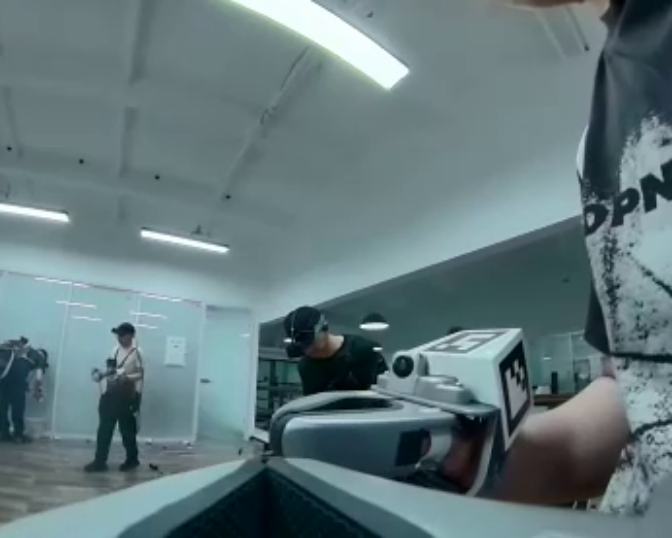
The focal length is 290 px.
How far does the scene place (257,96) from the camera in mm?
2803

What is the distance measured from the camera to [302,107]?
298.6cm

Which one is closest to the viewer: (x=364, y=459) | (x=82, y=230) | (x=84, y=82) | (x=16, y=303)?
(x=364, y=459)

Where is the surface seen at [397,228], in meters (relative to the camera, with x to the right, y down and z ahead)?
(0.618, -0.414, 3.060)

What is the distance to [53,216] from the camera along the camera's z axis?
2647mm

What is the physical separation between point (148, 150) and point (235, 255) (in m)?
2.565

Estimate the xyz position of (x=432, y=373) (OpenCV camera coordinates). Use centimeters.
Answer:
(6.7, 6.9, 19.3)

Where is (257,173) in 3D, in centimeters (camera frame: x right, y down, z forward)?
(-99.1, -128.8, 376.6)

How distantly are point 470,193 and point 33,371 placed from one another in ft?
18.005

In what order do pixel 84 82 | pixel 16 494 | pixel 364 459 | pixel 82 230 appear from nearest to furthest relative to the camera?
pixel 364 459 → pixel 16 494 → pixel 84 82 → pixel 82 230

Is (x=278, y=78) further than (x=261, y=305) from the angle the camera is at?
No

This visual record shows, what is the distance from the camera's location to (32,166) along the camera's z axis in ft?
8.597

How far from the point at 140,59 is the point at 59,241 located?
10.493 ft

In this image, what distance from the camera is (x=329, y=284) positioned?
380.6cm

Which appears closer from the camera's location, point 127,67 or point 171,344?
point 127,67

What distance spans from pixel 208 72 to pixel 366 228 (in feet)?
7.583

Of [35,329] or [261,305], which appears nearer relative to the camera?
[35,329]

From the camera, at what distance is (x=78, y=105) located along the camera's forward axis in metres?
2.279

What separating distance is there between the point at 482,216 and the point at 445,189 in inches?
18.23

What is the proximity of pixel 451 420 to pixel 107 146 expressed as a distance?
4252mm

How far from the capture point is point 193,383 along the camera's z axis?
4026mm

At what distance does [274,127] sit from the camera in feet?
10.404

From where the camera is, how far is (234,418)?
428.6 cm
